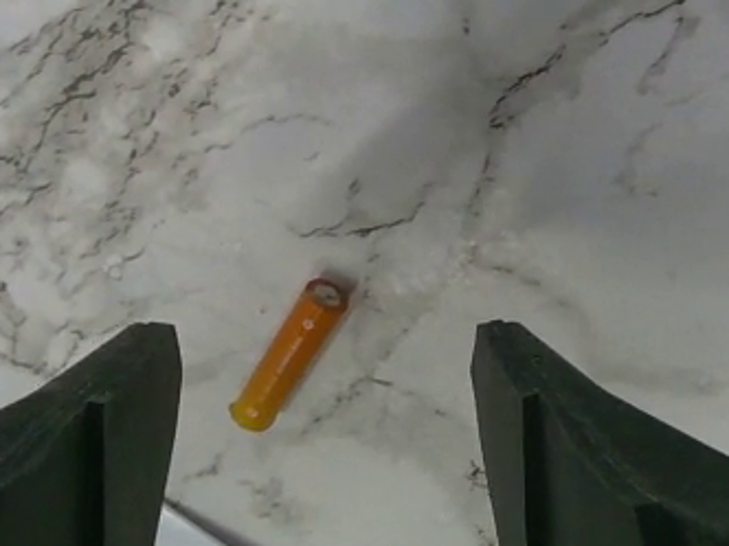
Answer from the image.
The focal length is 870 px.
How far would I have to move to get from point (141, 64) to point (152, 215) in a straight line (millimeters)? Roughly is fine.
35 mm

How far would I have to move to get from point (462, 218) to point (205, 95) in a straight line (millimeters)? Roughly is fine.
58 mm

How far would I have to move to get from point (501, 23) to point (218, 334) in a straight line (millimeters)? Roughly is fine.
99 mm

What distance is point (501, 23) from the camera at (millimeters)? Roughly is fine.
153 mm

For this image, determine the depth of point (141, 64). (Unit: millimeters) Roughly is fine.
177 mm

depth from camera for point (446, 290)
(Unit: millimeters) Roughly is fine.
183 mm

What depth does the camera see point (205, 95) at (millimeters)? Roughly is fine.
176 mm

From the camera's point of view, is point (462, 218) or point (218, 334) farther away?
point (218, 334)

